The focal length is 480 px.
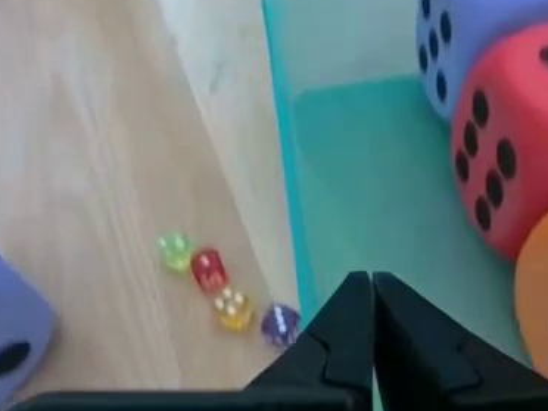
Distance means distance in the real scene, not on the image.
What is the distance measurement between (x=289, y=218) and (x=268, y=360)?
76mm

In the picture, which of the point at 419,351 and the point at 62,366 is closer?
the point at 419,351

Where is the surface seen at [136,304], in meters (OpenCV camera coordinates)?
(-0.064, 0.047, 0.232)

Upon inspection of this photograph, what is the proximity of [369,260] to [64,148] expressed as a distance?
19.8cm

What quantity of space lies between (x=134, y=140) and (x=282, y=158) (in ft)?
0.30

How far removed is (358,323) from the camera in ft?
0.25

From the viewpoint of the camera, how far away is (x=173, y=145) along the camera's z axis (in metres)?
0.29

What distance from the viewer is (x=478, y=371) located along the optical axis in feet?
0.20

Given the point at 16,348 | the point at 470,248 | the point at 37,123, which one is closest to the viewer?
the point at 16,348

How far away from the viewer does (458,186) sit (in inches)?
9.19

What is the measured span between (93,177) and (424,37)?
20.2 cm

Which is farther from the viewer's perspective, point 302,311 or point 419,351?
point 302,311

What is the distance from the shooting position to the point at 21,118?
0.33 meters

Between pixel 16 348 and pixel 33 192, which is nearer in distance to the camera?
pixel 16 348

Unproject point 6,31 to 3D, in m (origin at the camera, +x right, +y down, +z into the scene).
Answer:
(-0.206, -0.135, 0.392)

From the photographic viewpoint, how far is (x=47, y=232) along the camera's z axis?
0.27 metres

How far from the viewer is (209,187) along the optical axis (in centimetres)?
27.2

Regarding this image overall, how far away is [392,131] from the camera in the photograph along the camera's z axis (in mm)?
283

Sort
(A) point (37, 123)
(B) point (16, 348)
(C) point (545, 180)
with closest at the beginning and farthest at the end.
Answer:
(C) point (545, 180)
(B) point (16, 348)
(A) point (37, 123)

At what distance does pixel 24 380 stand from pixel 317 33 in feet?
0.93

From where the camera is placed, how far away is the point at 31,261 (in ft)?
0.83

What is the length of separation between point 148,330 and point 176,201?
75 millimetres

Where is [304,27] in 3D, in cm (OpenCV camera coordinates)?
(2.4, -13.4, 36.0)
